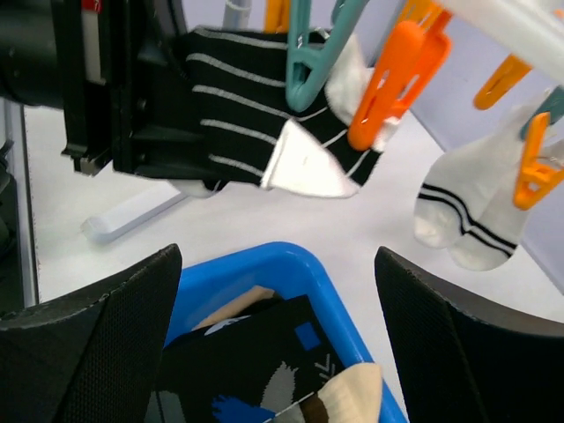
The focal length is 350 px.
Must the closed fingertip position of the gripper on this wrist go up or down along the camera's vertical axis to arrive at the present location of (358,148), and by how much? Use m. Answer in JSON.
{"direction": "up", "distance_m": 0.047}

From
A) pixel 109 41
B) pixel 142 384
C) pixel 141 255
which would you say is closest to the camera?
pixel 142 384

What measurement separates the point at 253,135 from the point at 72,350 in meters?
0.126

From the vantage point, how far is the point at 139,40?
16.1 cm

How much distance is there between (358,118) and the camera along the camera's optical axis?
0.154m

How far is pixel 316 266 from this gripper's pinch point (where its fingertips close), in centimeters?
18.2

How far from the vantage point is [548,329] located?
61 millimetres

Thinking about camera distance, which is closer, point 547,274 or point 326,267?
point 326,267

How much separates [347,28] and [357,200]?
43.3 centimetres

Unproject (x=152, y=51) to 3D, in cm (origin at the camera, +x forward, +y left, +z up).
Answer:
(16.4, 6.3, 7.7)

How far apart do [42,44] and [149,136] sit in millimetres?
60

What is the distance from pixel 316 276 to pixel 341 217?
0.221 metres

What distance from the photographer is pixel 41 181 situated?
445 mm

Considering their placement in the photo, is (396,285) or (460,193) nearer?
(396,285)

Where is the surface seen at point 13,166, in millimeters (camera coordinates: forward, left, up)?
(443, 350, 58)

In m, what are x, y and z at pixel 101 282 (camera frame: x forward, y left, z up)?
(0.098, 0.052, -0.020)

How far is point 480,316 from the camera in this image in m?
0.073

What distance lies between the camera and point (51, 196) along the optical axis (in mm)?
435

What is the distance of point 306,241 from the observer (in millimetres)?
488

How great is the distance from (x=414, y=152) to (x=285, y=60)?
557 mm

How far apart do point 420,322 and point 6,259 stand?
1.443ft

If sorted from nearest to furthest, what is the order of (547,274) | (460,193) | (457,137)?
1. (460,193)
2. (547,274)
3. (457,137)

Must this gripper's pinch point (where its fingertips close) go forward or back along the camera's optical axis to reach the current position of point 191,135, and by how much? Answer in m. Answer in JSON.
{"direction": "forward", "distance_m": 0.039}

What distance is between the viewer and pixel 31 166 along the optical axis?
1.487 ft

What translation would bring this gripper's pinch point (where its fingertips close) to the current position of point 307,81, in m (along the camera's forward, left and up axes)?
(0.006, -0.014, 0.076)

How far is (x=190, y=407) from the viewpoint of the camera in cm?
24.7

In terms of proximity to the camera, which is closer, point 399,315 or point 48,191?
point 399,315
